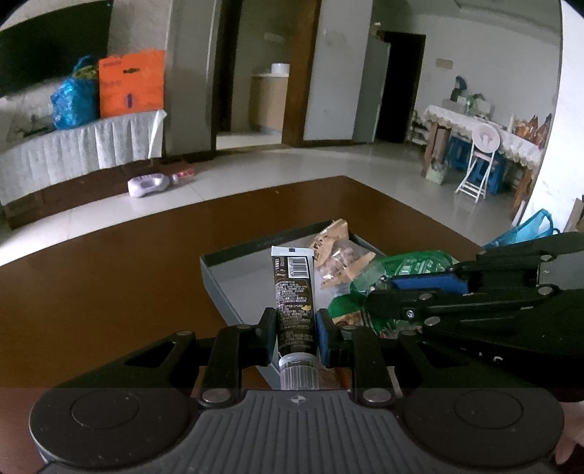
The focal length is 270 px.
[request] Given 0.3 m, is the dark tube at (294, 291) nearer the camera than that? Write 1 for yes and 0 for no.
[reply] 1
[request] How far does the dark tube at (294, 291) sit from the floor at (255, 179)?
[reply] 1.69 m.
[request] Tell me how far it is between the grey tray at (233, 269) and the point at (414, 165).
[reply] 2.88 m.
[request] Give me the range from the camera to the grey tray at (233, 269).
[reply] 0.25 m.
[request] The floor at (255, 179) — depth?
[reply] 1.74 m.
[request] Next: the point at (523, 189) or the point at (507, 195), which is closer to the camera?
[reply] The point at (523, 189).
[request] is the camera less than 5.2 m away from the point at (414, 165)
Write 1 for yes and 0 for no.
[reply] 1
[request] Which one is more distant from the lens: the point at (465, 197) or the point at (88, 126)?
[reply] The point at (465, 197).
